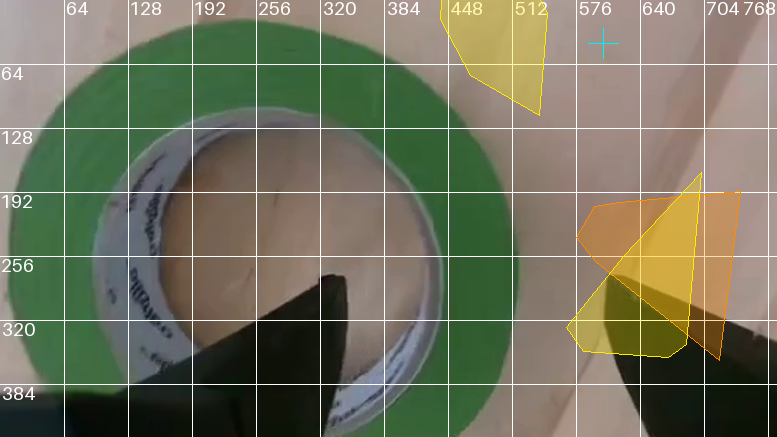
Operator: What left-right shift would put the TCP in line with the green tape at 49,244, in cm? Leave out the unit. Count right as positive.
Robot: -9.9
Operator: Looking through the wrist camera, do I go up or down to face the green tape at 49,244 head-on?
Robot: up
